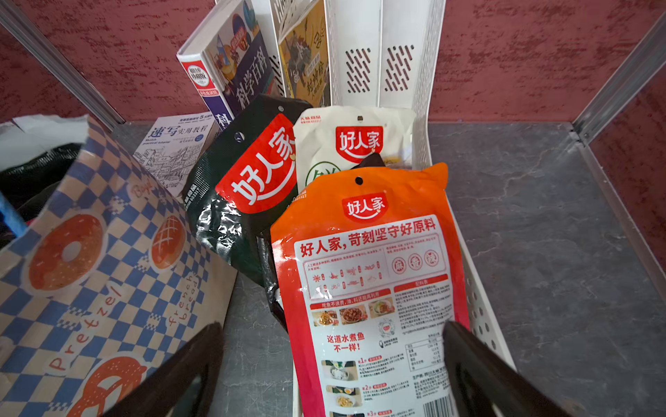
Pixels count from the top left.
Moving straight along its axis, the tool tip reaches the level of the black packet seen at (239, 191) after 14.0 cm.
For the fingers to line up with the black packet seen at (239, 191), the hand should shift 8.7 cm left.
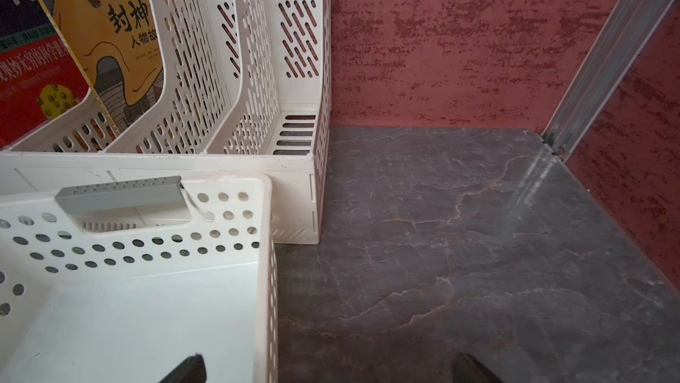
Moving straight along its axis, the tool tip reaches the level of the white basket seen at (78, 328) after 7.9 cm.
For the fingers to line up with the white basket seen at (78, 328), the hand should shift 18.7 cm left.
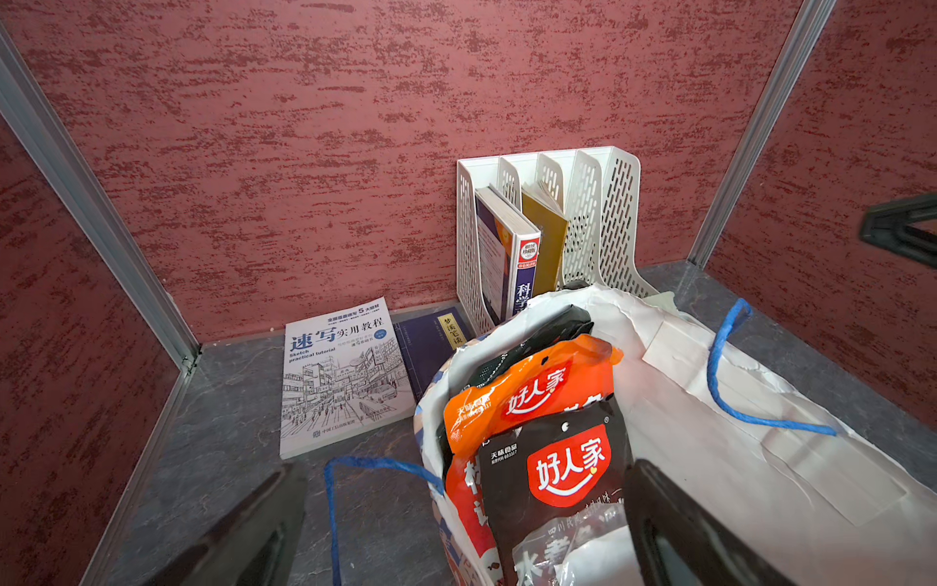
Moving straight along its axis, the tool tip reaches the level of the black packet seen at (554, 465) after 13.4 cm.
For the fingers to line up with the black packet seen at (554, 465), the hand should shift 8.0 cm right.
